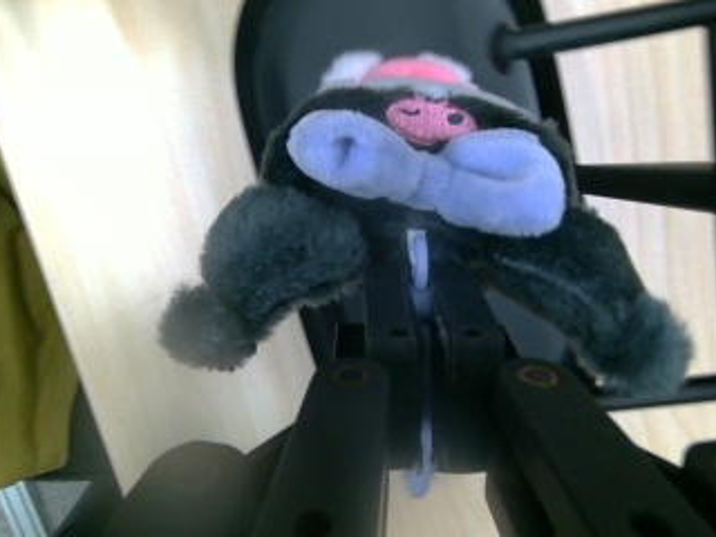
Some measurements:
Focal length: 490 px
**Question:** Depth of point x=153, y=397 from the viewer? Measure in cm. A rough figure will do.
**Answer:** 32

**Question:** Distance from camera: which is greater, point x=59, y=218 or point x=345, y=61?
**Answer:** point x=59, y=218

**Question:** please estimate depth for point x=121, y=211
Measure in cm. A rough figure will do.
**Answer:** 30

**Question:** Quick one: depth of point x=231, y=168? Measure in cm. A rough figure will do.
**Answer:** 28

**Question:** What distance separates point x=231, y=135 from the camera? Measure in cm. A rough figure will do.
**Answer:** 28

